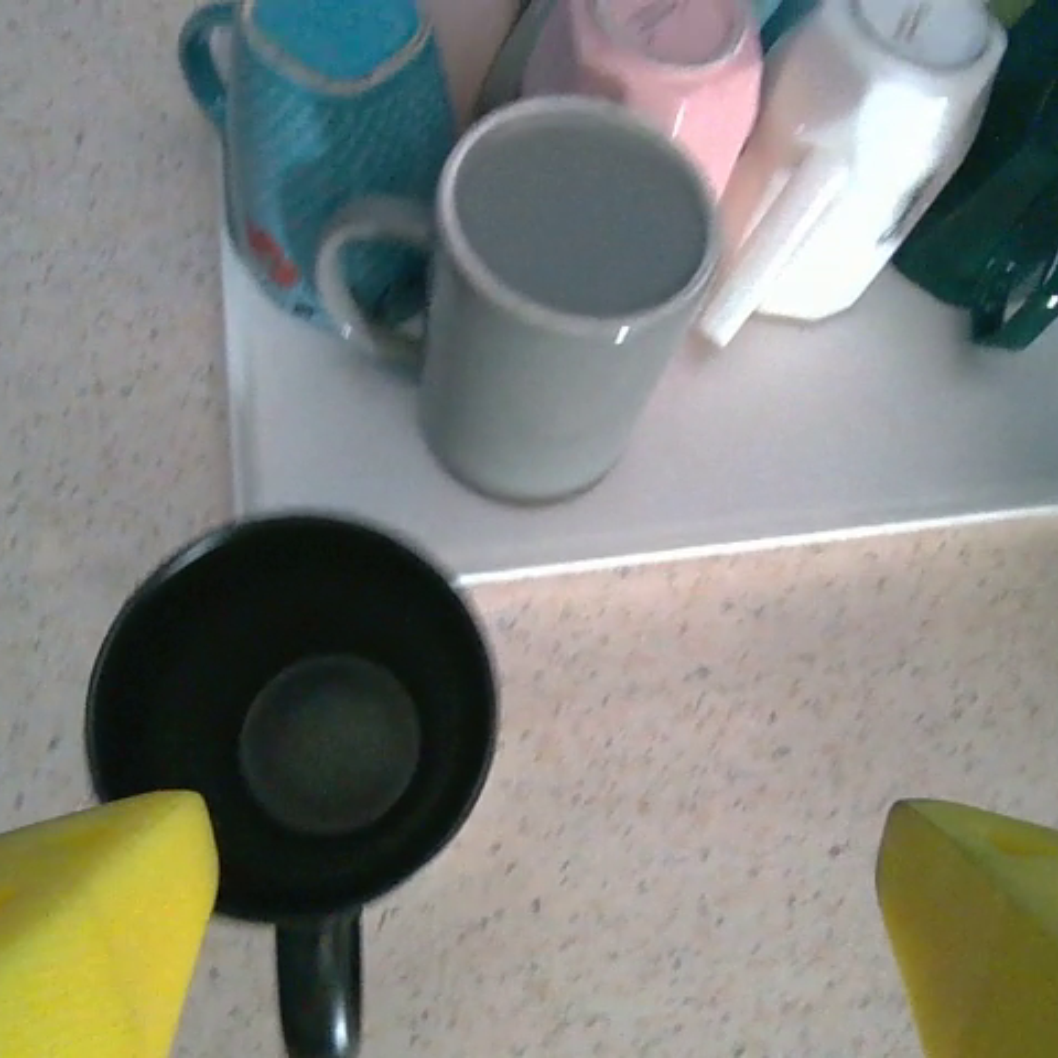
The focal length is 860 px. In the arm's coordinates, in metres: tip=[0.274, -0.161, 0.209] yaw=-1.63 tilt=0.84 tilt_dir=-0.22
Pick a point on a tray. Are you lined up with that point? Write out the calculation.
Tray: pixel (818, 474)
Going straight down, the gripper lands at: (467, 844)
Gap right in the picture: about 0.142 m
Gap up in the picture: about 0.137 m
Picture right, in the arm's axes = (cos(yaw), sin(yaw)) = (cos(-1.63), sin(-1.63)) = (-0.059, -0.998)
Picture up, in the arm's axes = (-sin(yaw), cos(yaw)) = (0.998, -0.059)
Move = gap right * picture right + gap up * picture up = 0.142 * (-0.059, -0.998) + 0.137 * (0.998, -0.059) = (0.128, -0.150) m
New position = tip + move = (0.274, -0.161) + (0.128, -0.150) = (0.402, -0.311) m
Distance to move = sqrt(0.128^2 + (-0.150)^2) = 0.197 m
Lined up (within 0.02 m)? 0.197 >= 0.02, so no
